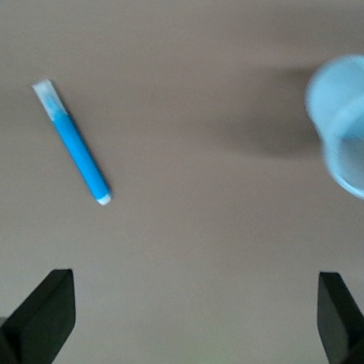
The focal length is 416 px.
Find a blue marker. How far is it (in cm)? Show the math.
Location: (74, 142)
Opposite edges: (40, 81), (107, 203)
Apparent size = sqrt((107 - 40)^2 + (203 - 81)^2) = 139 px
True size ≈ 13.5 cm
Distance from the camera = focal length * true size / apparent size = 416 * 13.5 / 139 = 40.4 cm
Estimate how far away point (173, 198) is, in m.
0.427
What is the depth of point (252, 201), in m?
0.431
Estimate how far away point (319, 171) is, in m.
0.418
